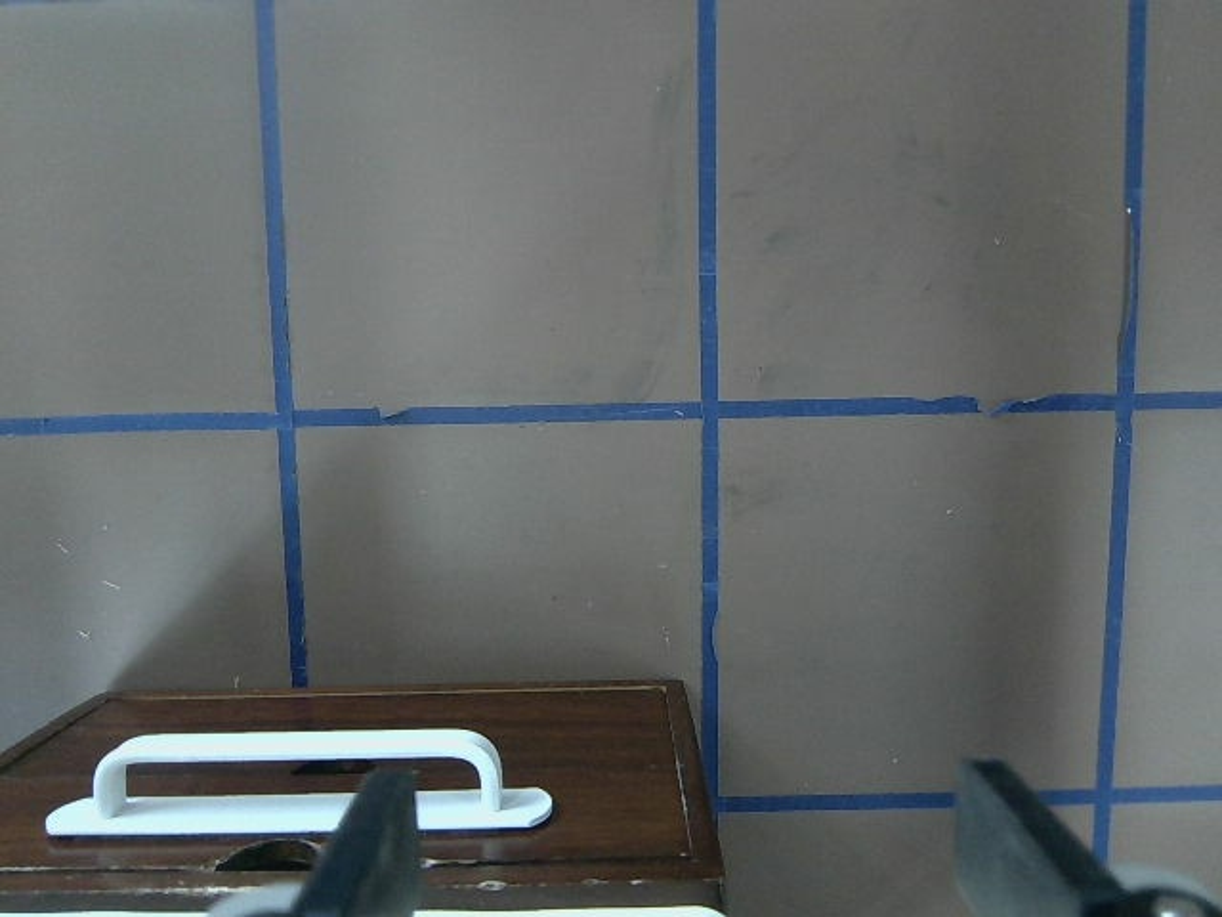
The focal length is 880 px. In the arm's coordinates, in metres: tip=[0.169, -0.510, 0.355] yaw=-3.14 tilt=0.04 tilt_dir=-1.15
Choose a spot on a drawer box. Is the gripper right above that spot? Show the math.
Drawer box: pixel (608, 746)
Going straight down, the gripper lands at: (647, 522)
Offset right in the image: about -0.022 m
Offset up in the image: about -0.101 m
Image right, in the arm's axes = (cos(yaw), sin(yaw)) = (cos(-3.14), sin(-3.14)) = (-1.000, -0.002)
Image up, in the arm's axes = (-sin(yaw), cos(yaw)) = (0.002, -1.000)
Move = offset right * image right + offset up * image up = -0.022 * (-1.000, -0.002) + (-0.101) * (0.002, -1.000) = (0.022, 0.101) m
Goal = tip + move = (0.169, -0.510) + (0.022, 0.101) = (0.191, -0.409) m
Distance to move = sqrt(0.022^2 + 0.101^2) = 0.103 m
Lined up (within 0.02 m)? 0.103 >= 0.02, so no
